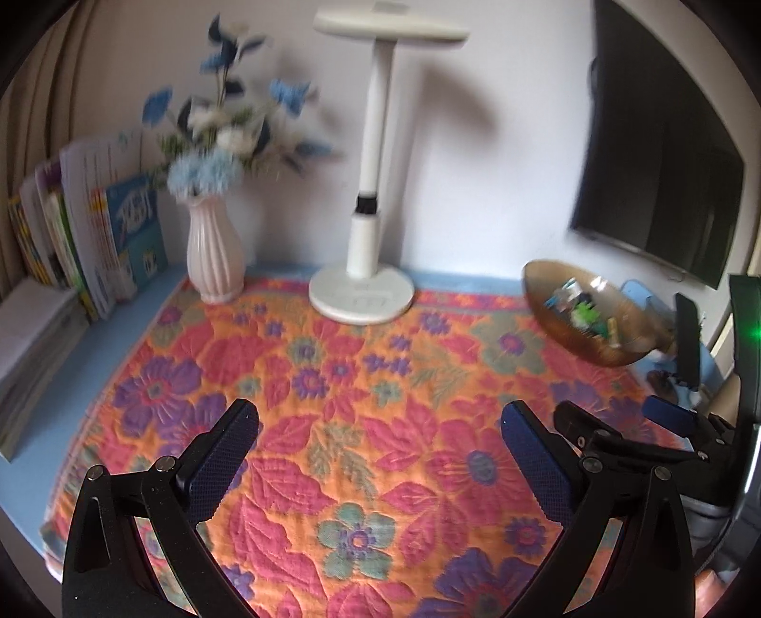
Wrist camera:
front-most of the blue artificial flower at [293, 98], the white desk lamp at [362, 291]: The blue artificial flower
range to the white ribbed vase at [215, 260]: 13.7 inches
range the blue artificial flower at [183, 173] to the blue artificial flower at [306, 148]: 7.5 inches
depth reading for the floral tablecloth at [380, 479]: 8.3 inches
